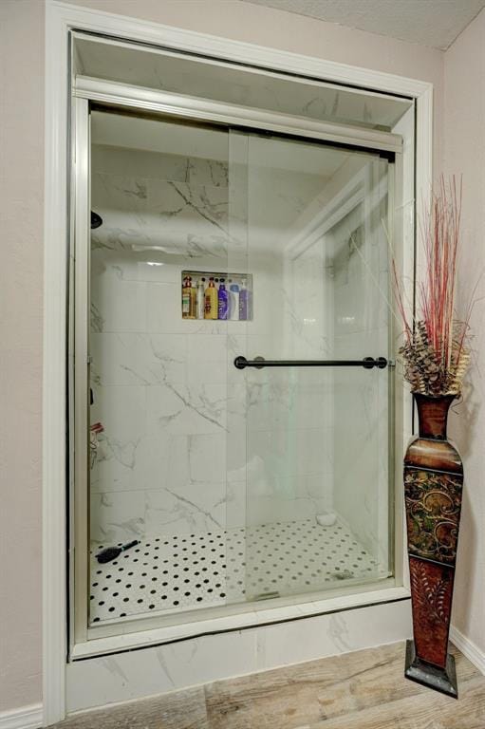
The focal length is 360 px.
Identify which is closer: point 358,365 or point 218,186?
point 358,365

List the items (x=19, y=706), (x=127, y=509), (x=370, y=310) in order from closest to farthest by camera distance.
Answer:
(x=19, y=706) < (x=370, y=310) < (x=127, y=509)

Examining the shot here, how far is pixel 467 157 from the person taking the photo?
51.2 inches

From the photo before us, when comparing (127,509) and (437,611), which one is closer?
(437,611)

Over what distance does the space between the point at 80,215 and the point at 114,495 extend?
4.87 ft

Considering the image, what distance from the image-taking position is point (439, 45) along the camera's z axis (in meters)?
1.37

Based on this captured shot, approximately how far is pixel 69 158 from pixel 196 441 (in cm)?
149

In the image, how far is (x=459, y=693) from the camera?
1137 mm

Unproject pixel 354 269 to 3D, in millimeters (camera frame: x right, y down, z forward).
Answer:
(479, -408, 1530)

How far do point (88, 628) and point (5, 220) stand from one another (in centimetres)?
128

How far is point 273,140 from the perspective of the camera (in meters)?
1.35

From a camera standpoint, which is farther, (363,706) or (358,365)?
(358,365)

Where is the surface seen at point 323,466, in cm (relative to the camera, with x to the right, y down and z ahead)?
(36, 46, 160)

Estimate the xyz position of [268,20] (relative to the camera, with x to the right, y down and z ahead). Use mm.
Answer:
(88, -1183, 1230)

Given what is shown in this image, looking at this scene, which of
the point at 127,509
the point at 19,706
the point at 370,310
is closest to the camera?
the point at 19,706

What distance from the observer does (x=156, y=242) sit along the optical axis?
199 cm

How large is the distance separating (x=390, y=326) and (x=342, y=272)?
0.99ft

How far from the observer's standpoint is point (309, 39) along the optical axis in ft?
4.16

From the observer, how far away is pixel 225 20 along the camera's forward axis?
1.19 m

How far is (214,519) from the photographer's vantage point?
209 centimetres

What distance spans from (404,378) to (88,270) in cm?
114

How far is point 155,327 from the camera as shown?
6.59 feet

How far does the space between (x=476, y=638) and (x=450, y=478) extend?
65 cm
